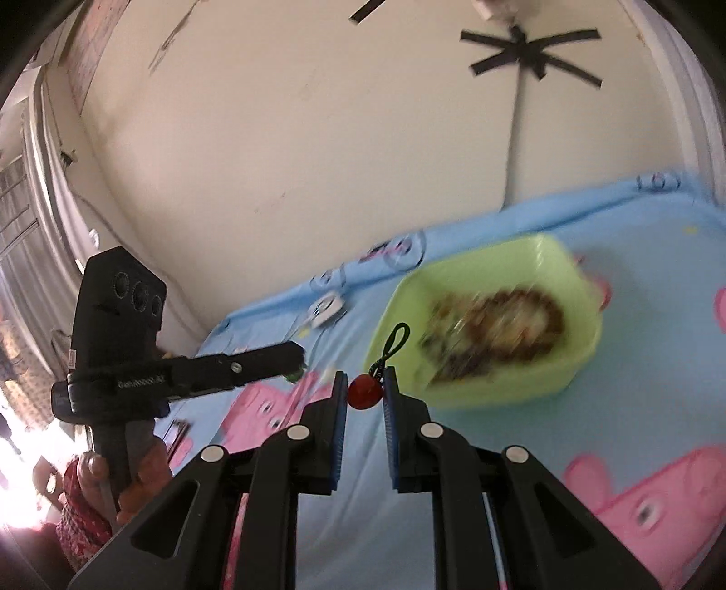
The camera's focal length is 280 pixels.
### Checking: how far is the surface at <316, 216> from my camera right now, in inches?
It's roughly 18.6 in from the lens.

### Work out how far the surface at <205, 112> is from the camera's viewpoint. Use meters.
About 0.382 m.

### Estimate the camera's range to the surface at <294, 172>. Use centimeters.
It's about 42.9 cm away.

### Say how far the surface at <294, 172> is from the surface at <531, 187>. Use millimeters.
Somewhere around 382 mm.

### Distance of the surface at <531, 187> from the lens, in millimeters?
It's roughly 322 mm from the lens.

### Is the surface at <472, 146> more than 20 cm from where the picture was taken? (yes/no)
yes

